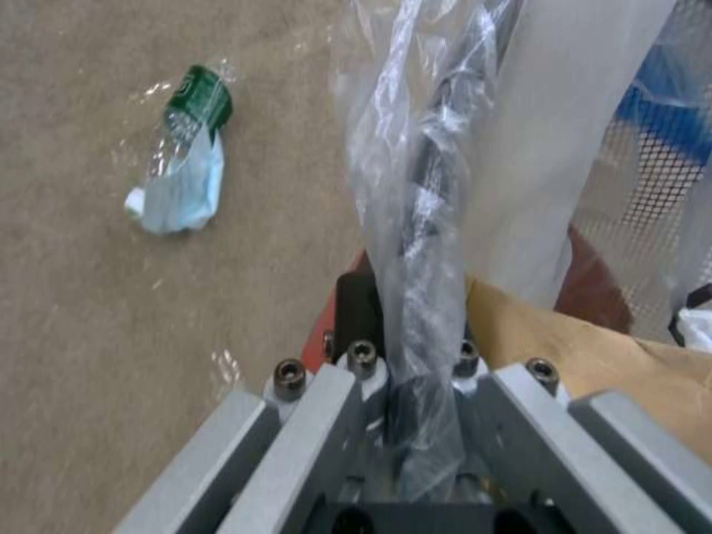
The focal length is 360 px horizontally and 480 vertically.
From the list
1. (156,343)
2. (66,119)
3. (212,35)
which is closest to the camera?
(156,343)

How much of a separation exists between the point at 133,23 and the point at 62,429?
39.5cm

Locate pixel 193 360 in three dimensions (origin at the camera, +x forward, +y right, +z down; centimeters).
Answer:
(38.2, -16.9, 7.4)

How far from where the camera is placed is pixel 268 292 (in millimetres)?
424

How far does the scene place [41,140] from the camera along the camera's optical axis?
1.339 ft

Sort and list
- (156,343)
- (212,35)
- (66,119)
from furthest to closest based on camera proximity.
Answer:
(212,35)
(66,119)
(156,343)

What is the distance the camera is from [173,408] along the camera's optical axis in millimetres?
364

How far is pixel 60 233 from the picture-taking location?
1.257 feet

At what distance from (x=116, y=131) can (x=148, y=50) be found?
10.6 cm

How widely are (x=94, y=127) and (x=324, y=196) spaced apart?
280mm

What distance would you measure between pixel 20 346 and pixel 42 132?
0.189 meters

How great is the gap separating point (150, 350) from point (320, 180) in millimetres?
251

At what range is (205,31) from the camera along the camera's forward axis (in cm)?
51.6

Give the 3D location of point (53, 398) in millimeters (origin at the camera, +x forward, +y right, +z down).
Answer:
(338, -282, 93)

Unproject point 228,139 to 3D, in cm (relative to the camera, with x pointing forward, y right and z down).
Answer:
(47.1, -16.4, -12.4)

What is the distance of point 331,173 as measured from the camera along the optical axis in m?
0.498

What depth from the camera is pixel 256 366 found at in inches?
15.62

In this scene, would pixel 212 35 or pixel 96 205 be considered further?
pixel 212 35

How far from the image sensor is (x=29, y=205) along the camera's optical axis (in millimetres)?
384

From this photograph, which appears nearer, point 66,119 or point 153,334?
point 153,334

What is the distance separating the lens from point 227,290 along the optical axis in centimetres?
41.3

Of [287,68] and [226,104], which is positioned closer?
[226,104]

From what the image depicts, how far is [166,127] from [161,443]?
0.835 ft
